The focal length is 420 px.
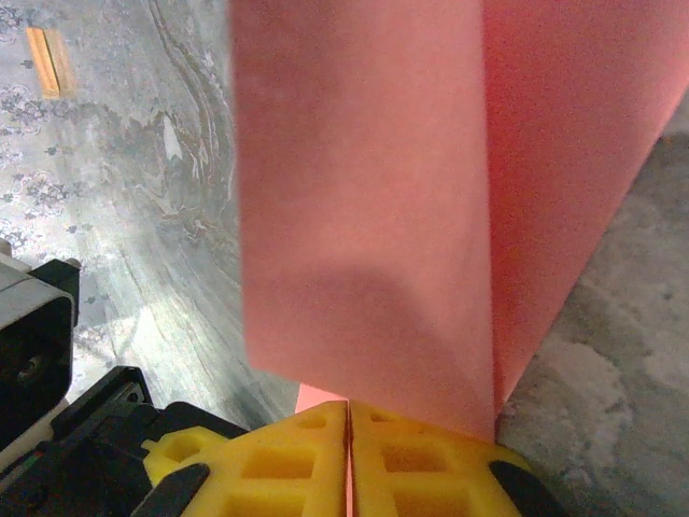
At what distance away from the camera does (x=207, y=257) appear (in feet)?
0.553

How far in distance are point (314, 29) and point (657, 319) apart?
2.96 inches

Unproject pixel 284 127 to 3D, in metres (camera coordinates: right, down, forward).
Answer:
(-0.014, -0.031, 0.098)

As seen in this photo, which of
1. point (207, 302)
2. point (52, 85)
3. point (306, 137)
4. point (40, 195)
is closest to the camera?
point (306, 137)

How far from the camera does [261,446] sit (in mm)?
71

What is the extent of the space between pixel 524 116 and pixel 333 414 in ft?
0.201

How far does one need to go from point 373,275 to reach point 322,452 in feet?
0.110

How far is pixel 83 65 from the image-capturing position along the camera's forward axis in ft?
0.945

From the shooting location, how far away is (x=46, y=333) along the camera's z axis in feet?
0.368

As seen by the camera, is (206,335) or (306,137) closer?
(306,137)

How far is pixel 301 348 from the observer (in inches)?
4.52

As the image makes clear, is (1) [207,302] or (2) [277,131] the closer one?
(2) [277,131]

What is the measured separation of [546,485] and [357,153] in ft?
0.207

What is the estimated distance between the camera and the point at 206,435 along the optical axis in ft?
0.454

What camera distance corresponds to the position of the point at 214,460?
66 mm

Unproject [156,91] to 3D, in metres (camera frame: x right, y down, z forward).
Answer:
(-0.077, -0.069, 0.171)

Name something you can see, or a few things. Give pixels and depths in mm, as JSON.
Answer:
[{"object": "paper", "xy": [366, 206], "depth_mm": 81}]

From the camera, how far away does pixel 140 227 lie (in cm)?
26.3
